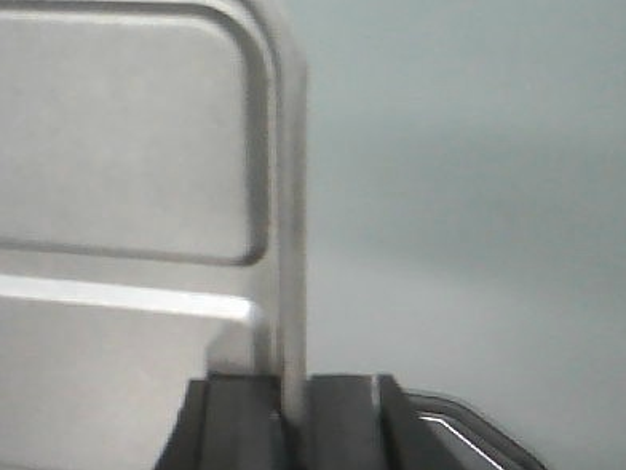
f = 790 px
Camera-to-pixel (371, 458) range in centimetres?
Approximately 9.9 centimeters.
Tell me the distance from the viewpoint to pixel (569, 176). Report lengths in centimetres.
Approximately 92.2 centimeters.
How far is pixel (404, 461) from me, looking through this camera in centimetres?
Approximately 9.3 centimeters.
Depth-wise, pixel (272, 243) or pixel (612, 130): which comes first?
Pixel (272, 243).
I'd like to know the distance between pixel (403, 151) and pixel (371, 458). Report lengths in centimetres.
Approximately 87.3 centimeters.
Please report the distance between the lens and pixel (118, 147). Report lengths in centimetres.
Approximately 12.6 centimeters.
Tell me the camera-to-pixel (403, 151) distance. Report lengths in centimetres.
Approximately 95.7 centimeters.
